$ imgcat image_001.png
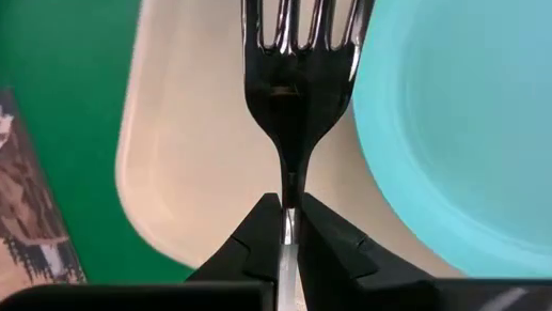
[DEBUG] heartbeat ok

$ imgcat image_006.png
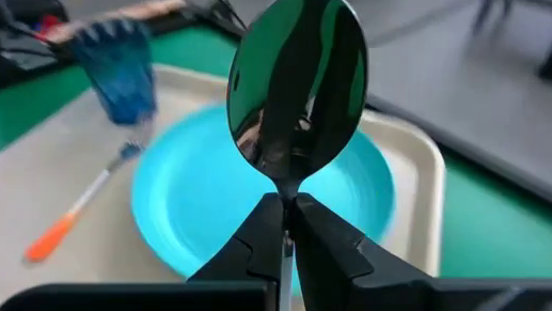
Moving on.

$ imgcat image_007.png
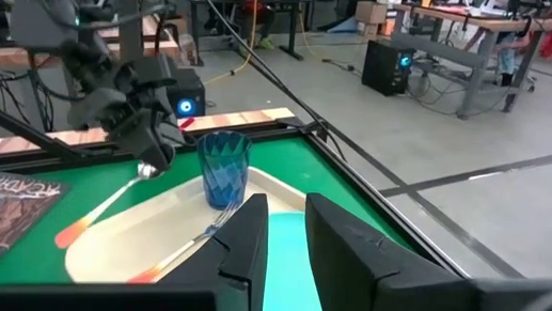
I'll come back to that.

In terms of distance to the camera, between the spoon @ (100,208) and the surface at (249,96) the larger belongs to the surface at (249,96).
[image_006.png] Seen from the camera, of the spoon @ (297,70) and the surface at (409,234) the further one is the surface at (409,234).
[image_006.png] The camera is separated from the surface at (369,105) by 482 mm.
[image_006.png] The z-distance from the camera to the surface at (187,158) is 395 mm.
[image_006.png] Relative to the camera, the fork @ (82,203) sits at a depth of 358 mm.
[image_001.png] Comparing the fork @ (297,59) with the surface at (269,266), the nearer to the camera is the surface at (269,266).
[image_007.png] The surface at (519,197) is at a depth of 2221 mm.
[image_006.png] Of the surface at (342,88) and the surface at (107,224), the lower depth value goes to the surface at (342,88).
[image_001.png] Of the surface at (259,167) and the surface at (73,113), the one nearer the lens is the surface at (259,167).
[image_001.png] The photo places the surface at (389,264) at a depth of 65 mm.
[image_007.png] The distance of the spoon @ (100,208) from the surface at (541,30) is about 3852 mm.
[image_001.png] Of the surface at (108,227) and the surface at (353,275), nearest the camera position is the surface at (353,275).
